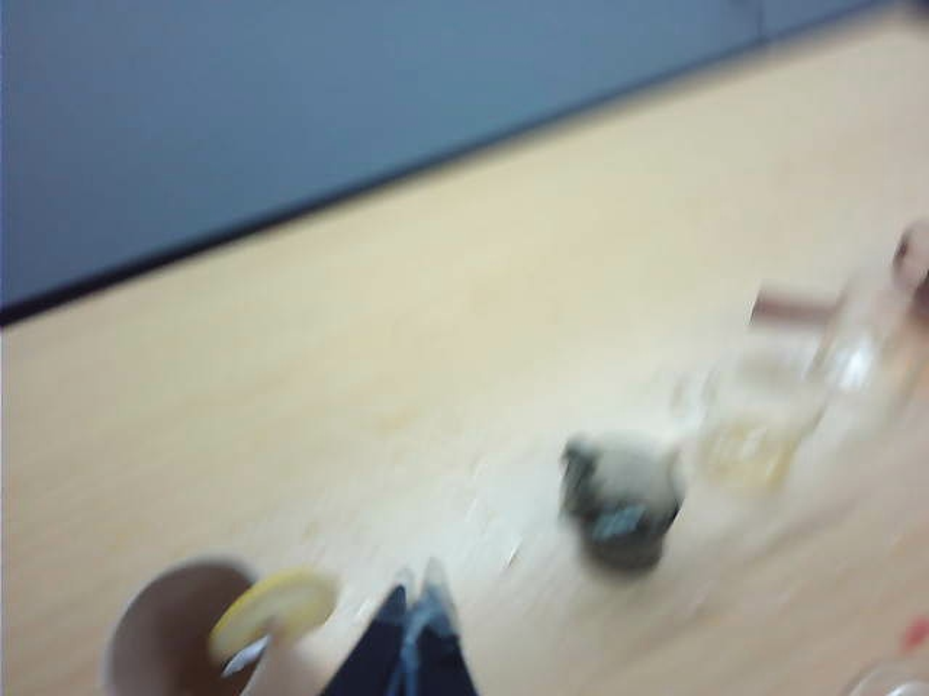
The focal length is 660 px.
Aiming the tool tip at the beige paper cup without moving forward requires fourteen centimetres left and nineteen centimetres down.
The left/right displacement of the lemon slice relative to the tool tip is eight centimetres left.
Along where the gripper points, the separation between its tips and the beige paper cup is thirteen centimetres.
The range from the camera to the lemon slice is twenty-nine centimetres.
